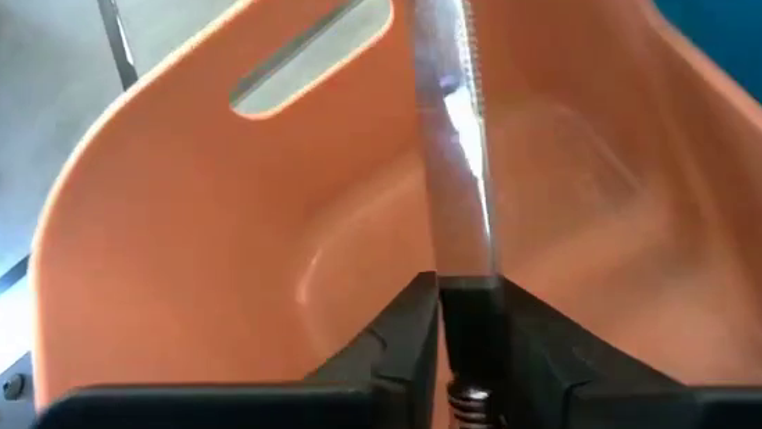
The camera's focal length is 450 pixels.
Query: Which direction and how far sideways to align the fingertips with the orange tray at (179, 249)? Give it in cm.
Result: left 7.7 cm
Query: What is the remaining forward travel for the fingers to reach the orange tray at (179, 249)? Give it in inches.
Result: 0.7 in
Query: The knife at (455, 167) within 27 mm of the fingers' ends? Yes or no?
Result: no
